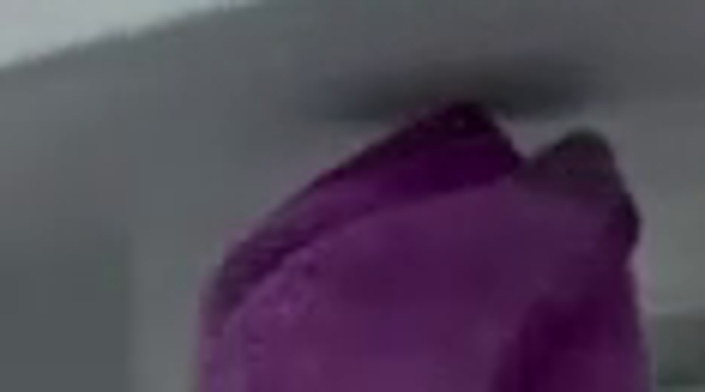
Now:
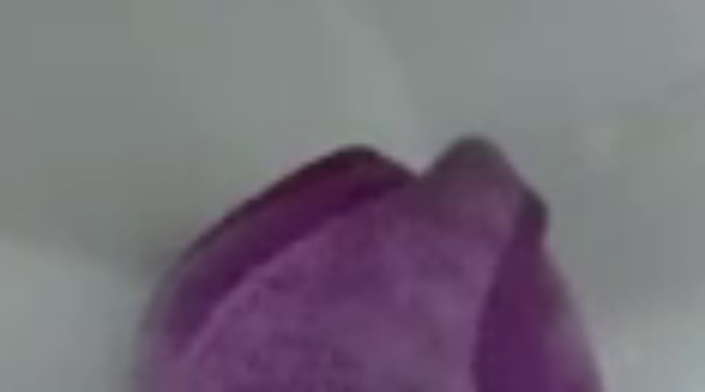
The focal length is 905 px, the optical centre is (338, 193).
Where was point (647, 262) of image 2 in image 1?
out of view
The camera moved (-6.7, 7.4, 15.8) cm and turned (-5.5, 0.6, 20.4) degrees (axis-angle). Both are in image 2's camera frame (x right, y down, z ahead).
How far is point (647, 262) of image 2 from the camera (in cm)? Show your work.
In image 1: out of view, so can't triangulate
Depth ≈ 16.5 cm
